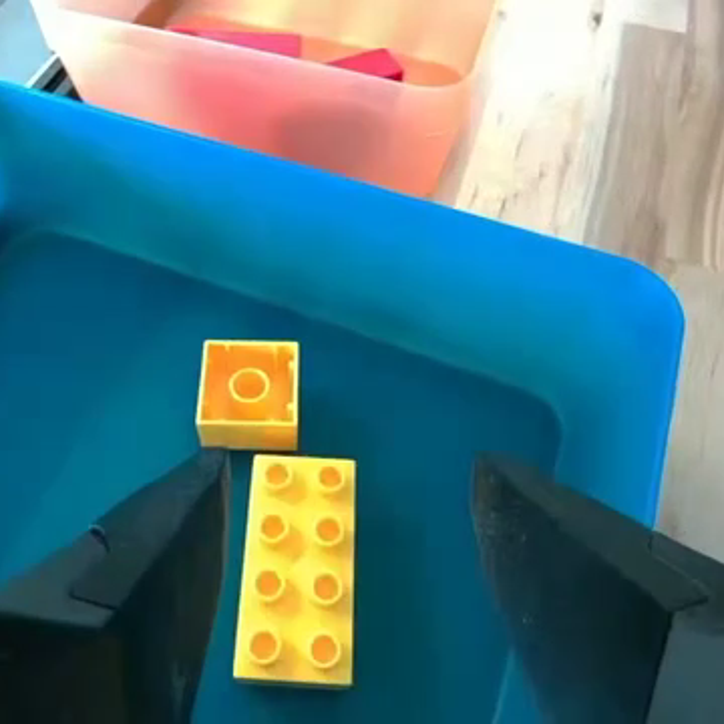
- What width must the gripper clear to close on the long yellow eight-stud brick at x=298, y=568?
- around 3.1 cm
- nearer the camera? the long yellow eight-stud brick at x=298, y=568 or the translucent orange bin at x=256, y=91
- the long yellow eight-stud brick
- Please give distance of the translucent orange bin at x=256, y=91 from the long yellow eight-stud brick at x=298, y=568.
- around 17.7 cm
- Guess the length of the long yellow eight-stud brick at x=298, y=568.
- around 6.3 cm
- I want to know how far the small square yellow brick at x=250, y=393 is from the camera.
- around 21.7 cm
